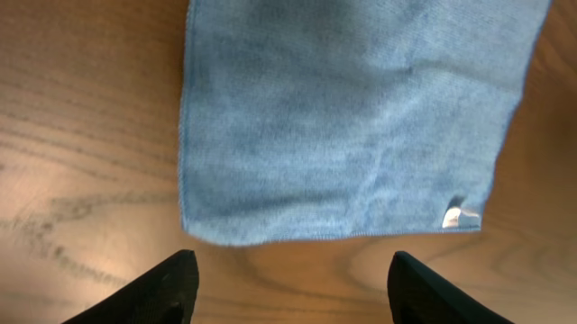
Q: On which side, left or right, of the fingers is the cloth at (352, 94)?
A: right
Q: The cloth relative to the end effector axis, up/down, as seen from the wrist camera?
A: up 0.9 in
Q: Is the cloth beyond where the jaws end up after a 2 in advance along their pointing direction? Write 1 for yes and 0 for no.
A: 1
